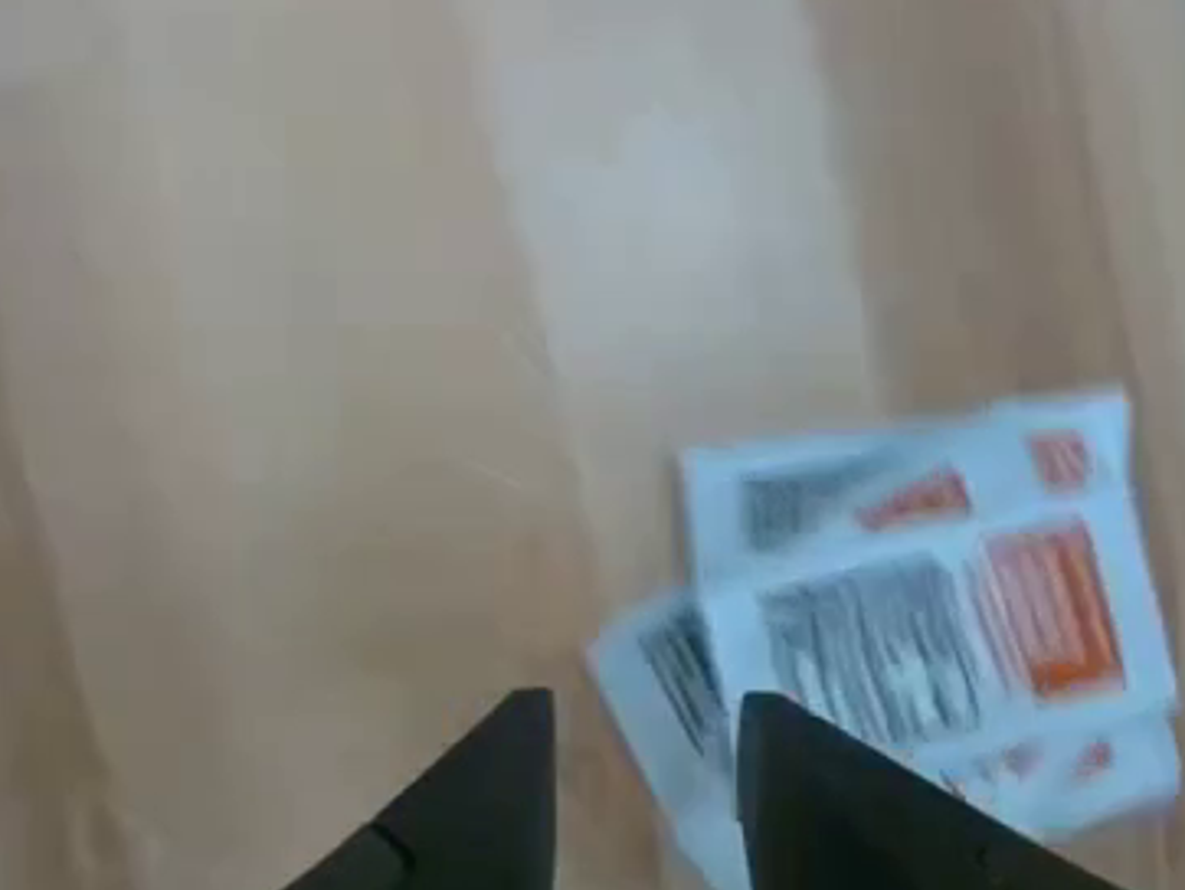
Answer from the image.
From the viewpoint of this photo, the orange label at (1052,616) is 0.15 m away.
